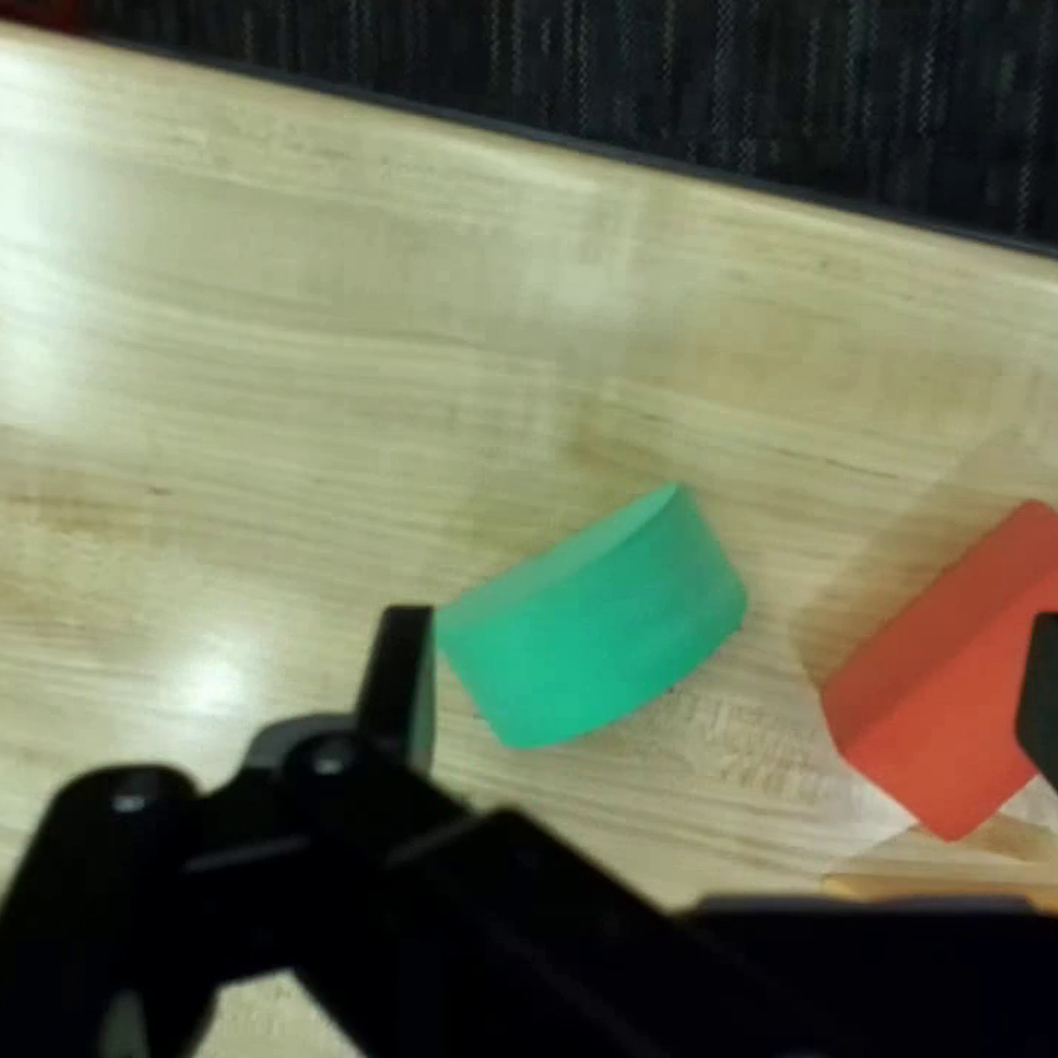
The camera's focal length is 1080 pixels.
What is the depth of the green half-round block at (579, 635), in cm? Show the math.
Actual size ≈ 7.3 cm
Endpoints: (470, 694), (725, 556)
Size in pixels = √((725 - 470)² + (694 - 556)²) = 290 px
Distance = focal length × actual size / size in pixels = 1080 × 7.3 / 290 = 27.2 cm
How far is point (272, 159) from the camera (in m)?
0.273
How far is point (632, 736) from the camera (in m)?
0.305
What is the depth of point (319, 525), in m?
0.298
